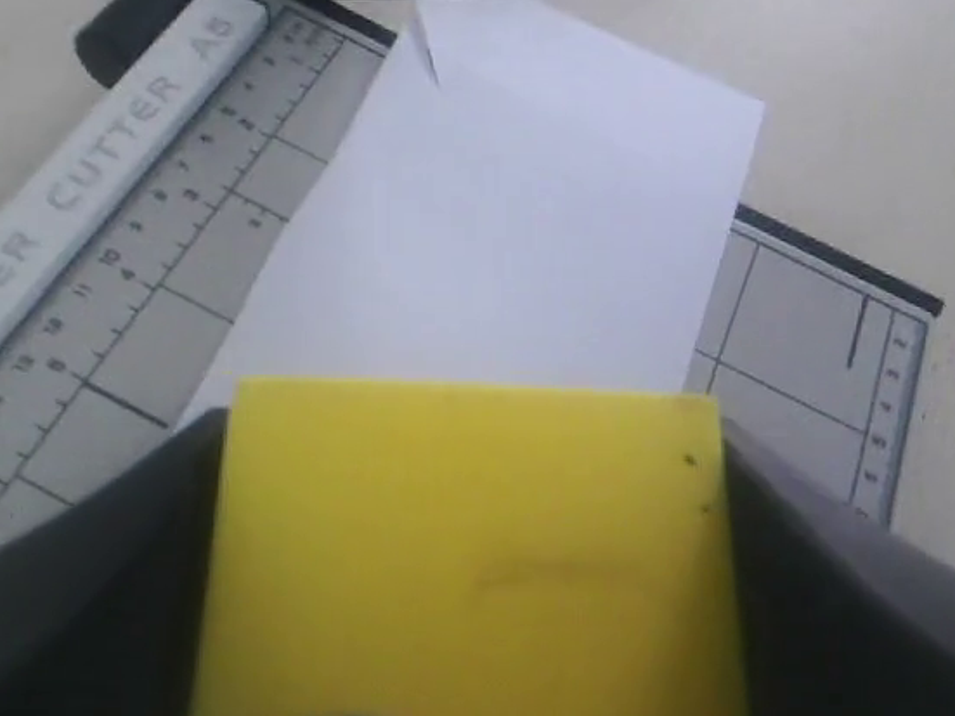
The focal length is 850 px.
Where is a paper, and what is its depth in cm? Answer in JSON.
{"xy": [513, 222], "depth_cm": 23.3}
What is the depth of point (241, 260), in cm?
21.3
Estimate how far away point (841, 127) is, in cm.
31.2
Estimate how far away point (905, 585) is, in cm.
7.5
